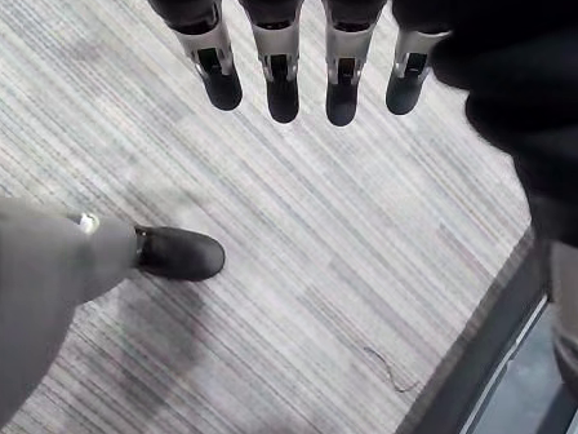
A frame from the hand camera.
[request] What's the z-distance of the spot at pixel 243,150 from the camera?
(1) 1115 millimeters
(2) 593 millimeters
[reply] 2
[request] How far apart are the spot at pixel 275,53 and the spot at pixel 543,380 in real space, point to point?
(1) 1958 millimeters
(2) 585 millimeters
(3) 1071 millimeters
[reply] 2
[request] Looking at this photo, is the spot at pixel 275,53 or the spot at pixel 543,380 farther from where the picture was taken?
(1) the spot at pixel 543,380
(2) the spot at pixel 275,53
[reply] 1
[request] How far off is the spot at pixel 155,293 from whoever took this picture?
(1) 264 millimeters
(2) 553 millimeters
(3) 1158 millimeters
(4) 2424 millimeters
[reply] 2
